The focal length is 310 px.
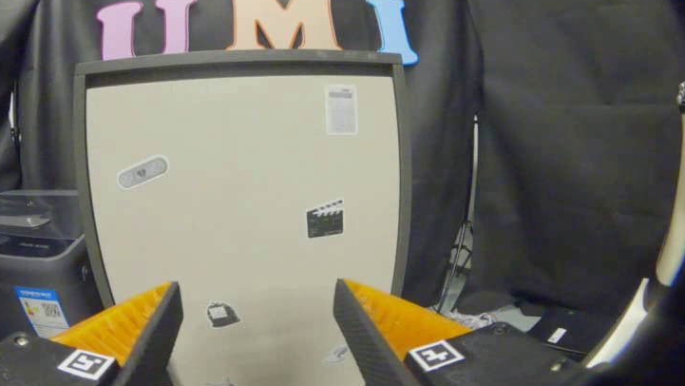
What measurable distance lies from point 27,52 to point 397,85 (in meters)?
0.981

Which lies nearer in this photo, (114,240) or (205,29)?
(114,240)

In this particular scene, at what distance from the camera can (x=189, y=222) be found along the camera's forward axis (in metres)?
0.282

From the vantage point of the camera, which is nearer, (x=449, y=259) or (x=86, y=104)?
(x=86, y=104)

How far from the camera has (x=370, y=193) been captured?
351 millimetres

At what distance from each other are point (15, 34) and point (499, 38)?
1.581 meters

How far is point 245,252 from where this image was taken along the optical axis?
0.307 meters

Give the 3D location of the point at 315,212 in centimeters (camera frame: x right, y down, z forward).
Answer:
(-2.8, 2.4, 33.0)

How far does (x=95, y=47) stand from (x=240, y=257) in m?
0.817

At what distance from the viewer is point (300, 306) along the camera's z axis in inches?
13.36

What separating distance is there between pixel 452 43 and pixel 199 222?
3.500 ft

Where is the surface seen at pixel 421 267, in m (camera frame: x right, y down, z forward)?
(0.294, 0.306, 1.073)

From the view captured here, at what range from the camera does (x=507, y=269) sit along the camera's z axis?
1.055 meters

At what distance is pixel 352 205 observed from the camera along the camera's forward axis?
0.345 metres

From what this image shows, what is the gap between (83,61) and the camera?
1.828 feet

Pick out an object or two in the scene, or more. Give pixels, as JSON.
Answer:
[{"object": "washing machine", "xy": [2, 260]}]

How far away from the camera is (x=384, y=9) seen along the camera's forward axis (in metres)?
0.863

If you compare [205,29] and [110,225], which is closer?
[110,225]
